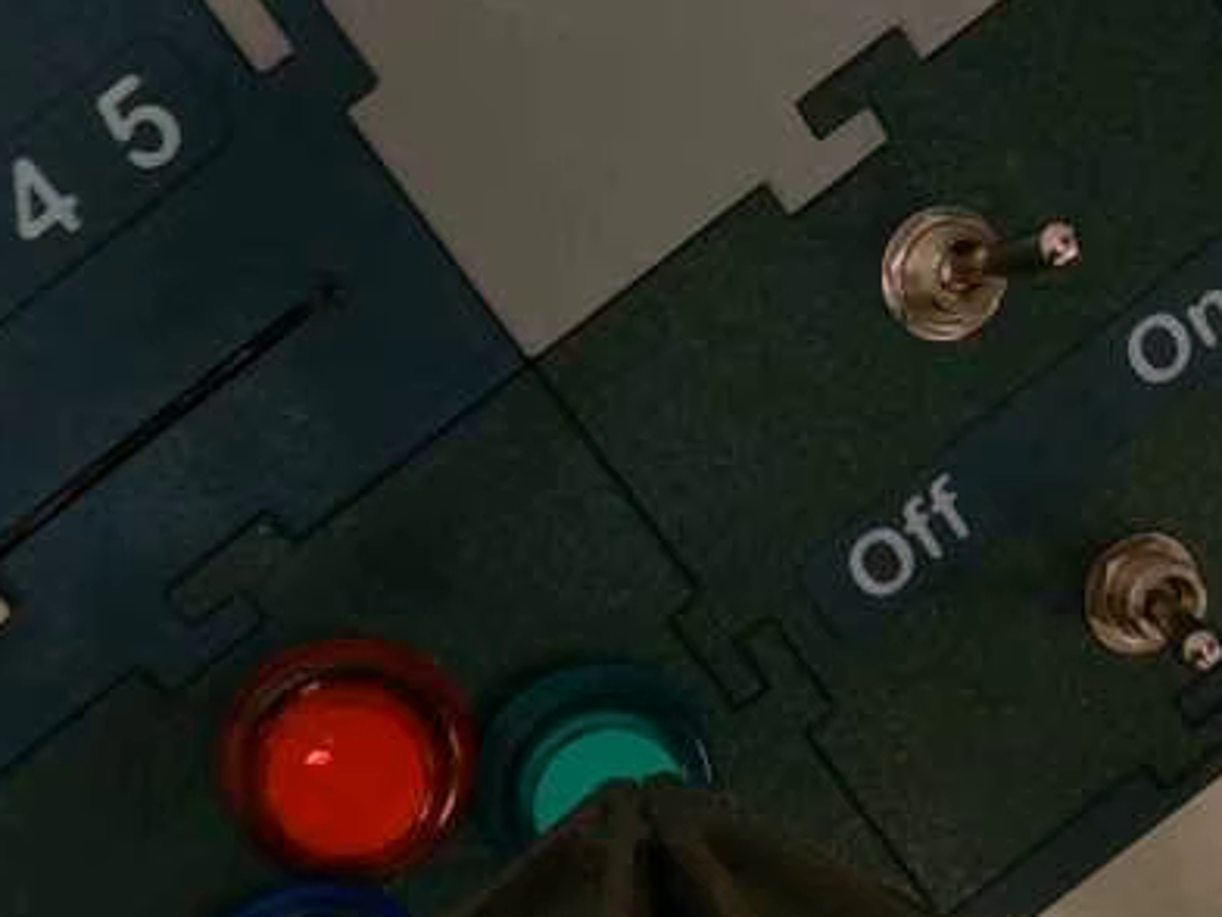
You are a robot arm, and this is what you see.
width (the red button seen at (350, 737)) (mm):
31
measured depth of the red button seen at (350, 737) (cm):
16.6
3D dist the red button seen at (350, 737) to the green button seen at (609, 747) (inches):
1.3
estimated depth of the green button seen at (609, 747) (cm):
17.3
